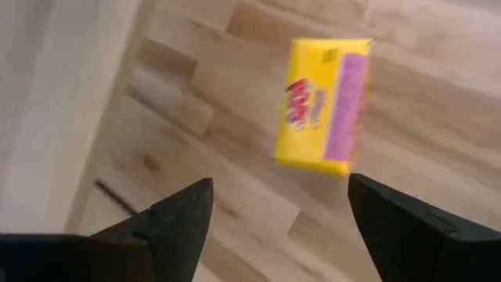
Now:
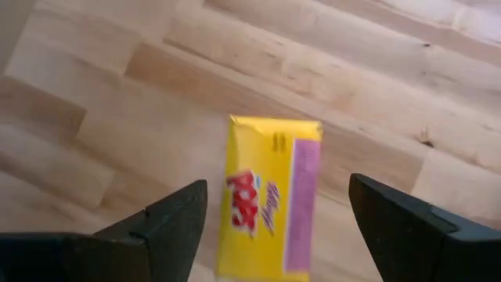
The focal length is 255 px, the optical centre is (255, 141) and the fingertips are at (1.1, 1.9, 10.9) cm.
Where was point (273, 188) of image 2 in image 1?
[320, 92]
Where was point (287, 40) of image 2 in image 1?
out of view
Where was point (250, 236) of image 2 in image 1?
[300, 132]
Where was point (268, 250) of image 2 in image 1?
[313, 139]
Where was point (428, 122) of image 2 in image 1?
out of view
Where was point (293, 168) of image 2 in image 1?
[338, 75]
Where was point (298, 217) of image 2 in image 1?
[340, 115]
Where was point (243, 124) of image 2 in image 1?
[303, 44]
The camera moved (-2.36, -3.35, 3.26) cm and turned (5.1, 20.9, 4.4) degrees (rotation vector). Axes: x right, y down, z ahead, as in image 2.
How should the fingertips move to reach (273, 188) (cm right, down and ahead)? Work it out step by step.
Same point in image 1: (320, 92)
Lens distortion: small
With the camera's turn undone = (320, 92) rotated by (-5.1, -20.9, -4.4) degrees = (222, 115)
Shift in y = 115 - 188 = -73 px
Pixels from centre = 115 - 141 = -26 px
Depth = (focal length * move down - pixels from centre * move ahead) / shift = (255 * (-3.35) - (-26) * 3.26) / (-73) = (-854.25 - (-84.76)) / (-73) = -769.49 / (-73) = 10.5 cm
Right of the camera = (x - centre x) * depth / focal length = (273 - 255) * 10.5 / 255 = 0.7 cm
Down from the camera = (y - centre y) * depth / focal length = (188 - 141) * 10.5 / 255 = 1.9 cm
Offset = (right, down, depth) - fingertips = (0.7, 1.9, 10.5) - (1.1, 1.9, 10.9) = (-0.4, 0.0, -0.4) cm
If I closed now, would that point be between the fingertips? yes
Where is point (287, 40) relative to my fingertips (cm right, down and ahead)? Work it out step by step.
Same point in image 1: out of view, so can't triangulate
Depth by eye ~ 23.9 cm
Right of the camera = (x - centre x) * depth / focal length = (287 - 255) * 23.9 / 255 = 3.0 cm
Down from the camera = (y - centre y) * depth / focal length = (40 - 141) * 23.9 / 255 = -9.5 cm
Offset = (right, down, depth) - fingertips = (3.0, -9.5, 23.9) - (1.1, 1.9, 10.9) = (1.9, -11.4, 13.0) cm
If I closed now, would that point be between the fingertips? no
